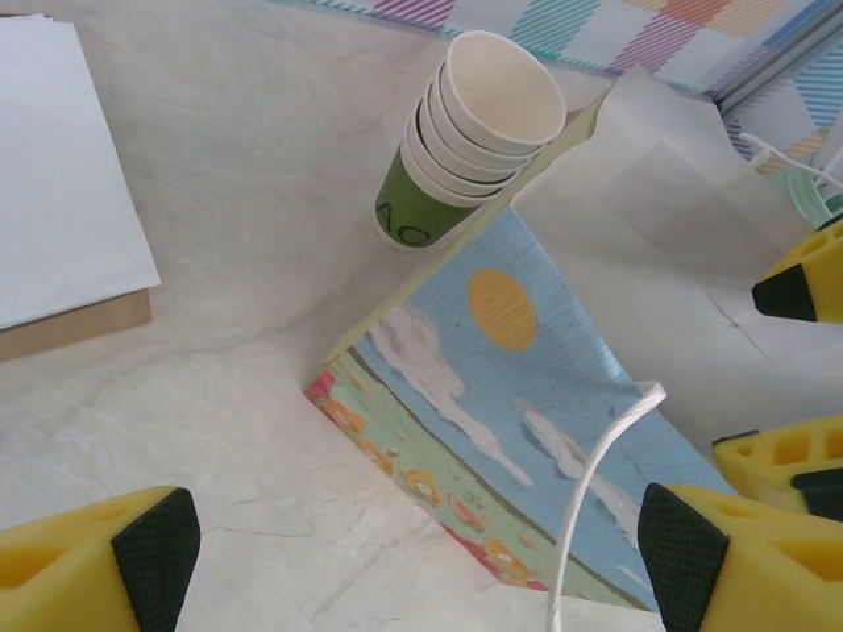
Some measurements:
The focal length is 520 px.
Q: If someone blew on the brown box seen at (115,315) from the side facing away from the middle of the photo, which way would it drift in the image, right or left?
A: right
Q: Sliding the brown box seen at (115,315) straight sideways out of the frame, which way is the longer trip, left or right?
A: right
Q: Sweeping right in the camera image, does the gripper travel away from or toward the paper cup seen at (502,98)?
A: toward
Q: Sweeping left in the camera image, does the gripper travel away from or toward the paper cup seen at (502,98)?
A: away from
